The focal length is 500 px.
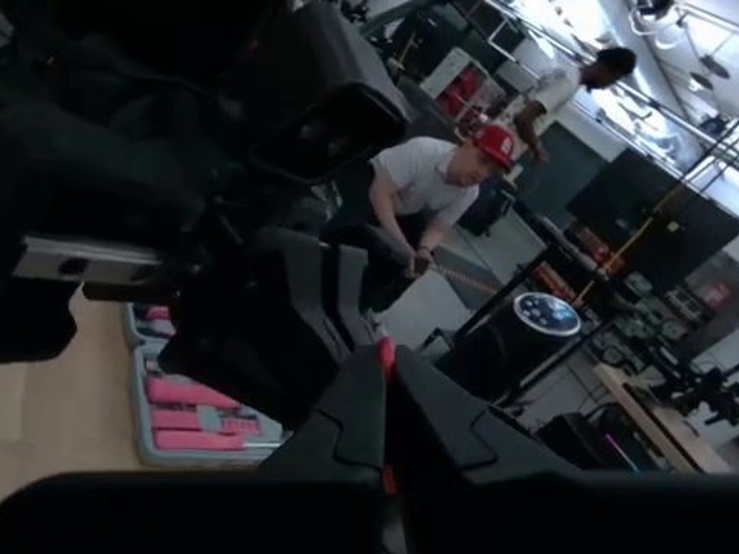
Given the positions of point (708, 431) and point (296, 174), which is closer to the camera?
point (296, 174)

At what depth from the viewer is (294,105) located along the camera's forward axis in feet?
0.522

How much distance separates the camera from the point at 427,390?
8.1 cm

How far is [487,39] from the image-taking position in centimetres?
529.9

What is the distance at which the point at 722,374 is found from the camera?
2.373m

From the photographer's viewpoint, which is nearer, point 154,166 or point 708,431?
point 154,166

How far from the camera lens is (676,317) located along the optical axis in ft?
15.100

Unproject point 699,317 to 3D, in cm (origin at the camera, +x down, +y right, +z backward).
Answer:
(35.6, 286.3, -452.2)

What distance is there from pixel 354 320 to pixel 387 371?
84mm

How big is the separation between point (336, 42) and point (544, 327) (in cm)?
84.5

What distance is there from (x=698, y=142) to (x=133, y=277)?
5.553 metres

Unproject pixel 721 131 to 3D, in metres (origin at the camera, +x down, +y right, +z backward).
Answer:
(-1.261, 3.039, -4.523)

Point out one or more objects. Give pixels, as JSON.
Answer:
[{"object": "red wire", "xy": [384, 354]}]

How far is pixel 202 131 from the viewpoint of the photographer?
16.1 cm

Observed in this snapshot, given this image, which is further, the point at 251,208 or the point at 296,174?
the point at 296,174

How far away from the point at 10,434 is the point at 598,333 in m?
2.694

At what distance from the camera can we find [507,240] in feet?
17.840

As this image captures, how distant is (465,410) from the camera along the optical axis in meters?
0.074
